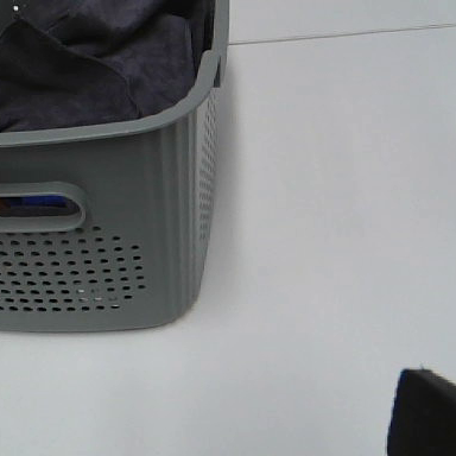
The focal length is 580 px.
Do we move right or left to line up with the towel seen at (93, 61)?
1: left 2: right
1
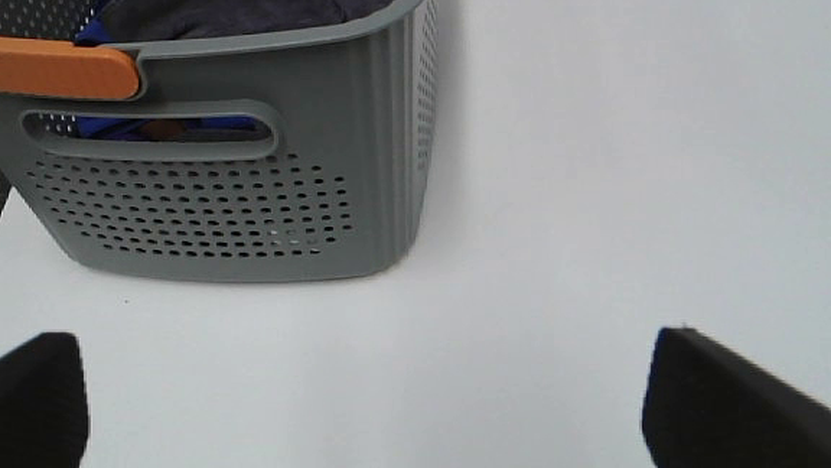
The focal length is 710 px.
Do we move right or left to line up with the orange basket handle seen at (16, 58)?
1: right 2: left
2
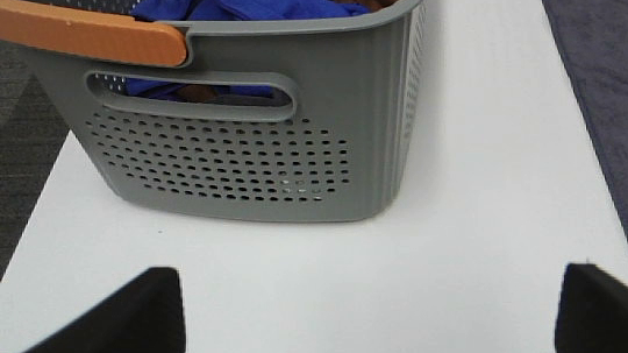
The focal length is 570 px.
Do we move right or left to line up with the orange handle seen at (93, 32)?
1: right 2: left
2
